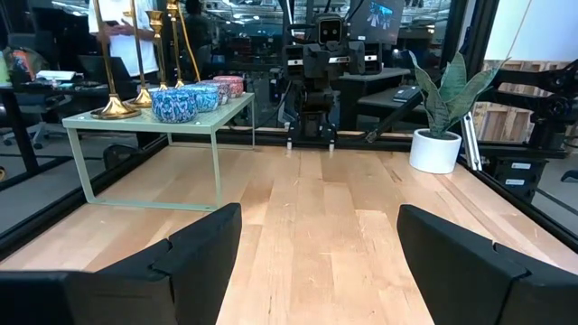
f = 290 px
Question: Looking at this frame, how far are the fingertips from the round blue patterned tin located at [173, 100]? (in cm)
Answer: 35.8 cm

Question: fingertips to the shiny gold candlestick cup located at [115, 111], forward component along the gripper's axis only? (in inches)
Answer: 13.0 in

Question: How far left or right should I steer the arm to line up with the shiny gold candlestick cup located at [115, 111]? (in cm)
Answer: left 27.0 cm

